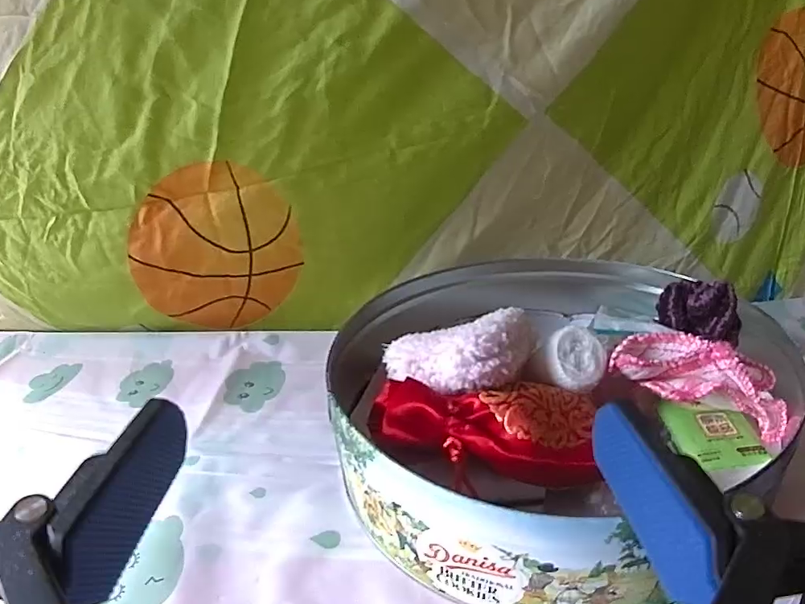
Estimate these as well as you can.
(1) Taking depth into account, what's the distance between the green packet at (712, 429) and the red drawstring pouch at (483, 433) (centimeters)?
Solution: 12.7
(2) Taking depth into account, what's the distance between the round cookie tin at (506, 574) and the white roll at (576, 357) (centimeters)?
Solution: 10.7
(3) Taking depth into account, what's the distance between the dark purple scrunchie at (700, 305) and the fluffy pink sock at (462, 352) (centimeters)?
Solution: 13.9
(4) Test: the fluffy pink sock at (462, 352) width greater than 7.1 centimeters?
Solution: No.
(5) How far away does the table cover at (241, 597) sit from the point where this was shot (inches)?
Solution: 6.7
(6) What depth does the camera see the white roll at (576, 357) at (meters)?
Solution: 0.216
